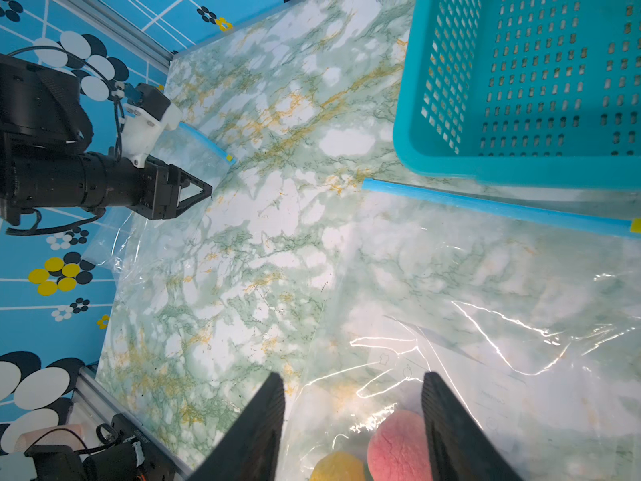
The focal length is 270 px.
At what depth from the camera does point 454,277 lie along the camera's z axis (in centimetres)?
24.9

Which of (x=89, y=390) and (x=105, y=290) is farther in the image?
(x=105, y=290)

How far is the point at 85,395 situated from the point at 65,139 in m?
0.57

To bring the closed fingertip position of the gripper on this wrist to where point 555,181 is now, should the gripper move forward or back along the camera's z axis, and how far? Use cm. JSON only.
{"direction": "forward", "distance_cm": 4.1}

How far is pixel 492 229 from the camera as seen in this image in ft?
0.78

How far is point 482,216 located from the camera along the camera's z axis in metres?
0.24

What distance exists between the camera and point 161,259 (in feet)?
1.76

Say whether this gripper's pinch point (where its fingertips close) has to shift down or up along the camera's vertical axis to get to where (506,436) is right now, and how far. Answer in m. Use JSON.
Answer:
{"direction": "down", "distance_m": 0.101}

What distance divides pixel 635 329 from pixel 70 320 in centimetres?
90.1

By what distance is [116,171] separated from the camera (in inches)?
13.33

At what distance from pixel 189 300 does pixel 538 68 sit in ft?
1.76

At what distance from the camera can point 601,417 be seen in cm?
17.9

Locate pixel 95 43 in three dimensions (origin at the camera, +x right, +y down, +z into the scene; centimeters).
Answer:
(-48.1, -39.6, 62.1)

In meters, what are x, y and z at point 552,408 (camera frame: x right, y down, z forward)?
(0.181, 0.123, 0.195)

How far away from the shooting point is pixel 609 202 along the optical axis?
0.19 meters

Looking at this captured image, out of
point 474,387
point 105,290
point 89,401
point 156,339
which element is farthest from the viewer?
point 105,290

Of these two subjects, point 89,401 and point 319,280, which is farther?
point 89,401

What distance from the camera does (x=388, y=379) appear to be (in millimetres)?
268

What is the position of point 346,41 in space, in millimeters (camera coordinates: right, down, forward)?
(39, -264, 375)

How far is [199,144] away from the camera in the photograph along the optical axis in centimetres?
53.4

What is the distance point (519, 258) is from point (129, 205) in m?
0.44

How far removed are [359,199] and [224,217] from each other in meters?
0.24

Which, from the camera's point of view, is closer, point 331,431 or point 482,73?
point 482,73

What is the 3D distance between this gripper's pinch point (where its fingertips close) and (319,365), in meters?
0.23

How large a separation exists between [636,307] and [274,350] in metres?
0.35

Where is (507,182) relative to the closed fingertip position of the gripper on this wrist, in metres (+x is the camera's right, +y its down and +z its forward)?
(0.103, -0.081, 0.055)

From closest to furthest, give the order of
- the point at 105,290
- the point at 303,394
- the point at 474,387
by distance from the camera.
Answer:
the point at 474,387
the point at 303,394
the point at 105,290
